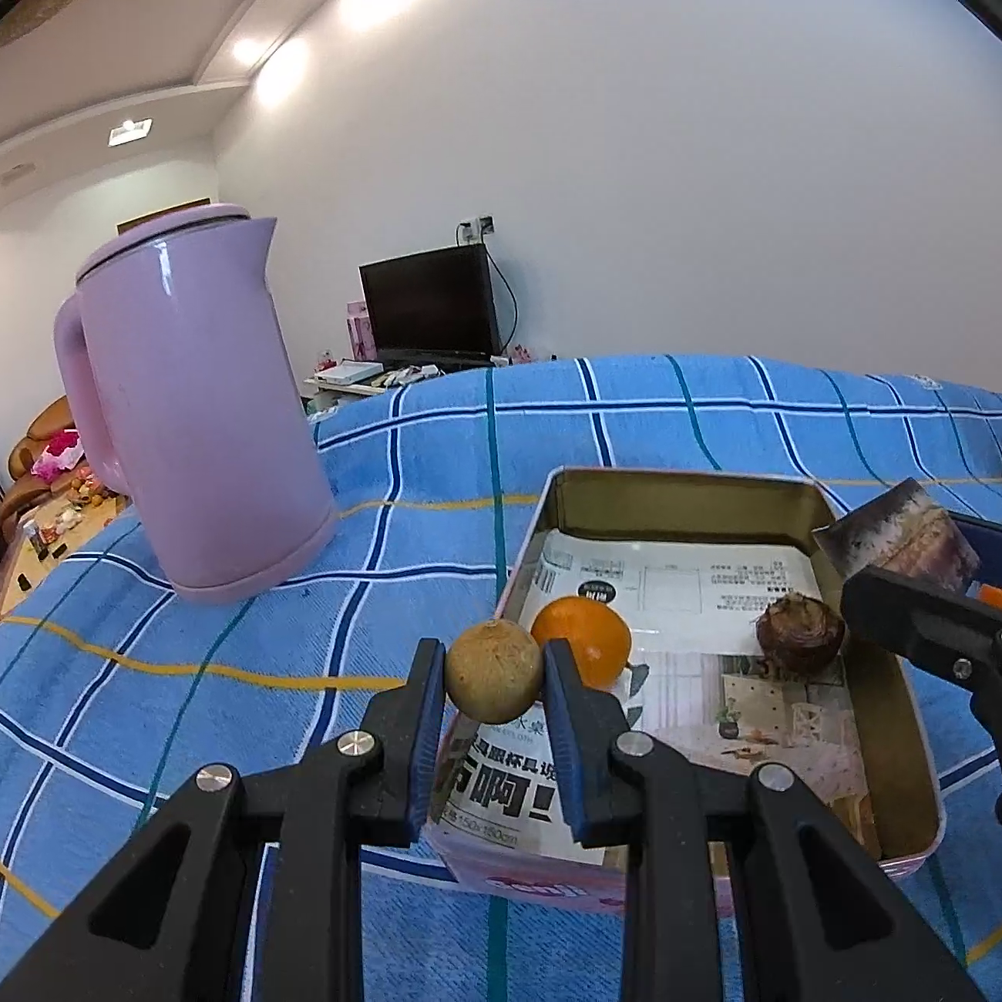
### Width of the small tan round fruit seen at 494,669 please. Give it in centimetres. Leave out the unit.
2.3

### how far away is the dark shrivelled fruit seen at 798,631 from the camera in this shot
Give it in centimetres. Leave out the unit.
16.0

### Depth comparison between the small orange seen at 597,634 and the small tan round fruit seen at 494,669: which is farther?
small orange

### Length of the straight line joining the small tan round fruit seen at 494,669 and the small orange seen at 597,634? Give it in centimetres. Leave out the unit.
7.6

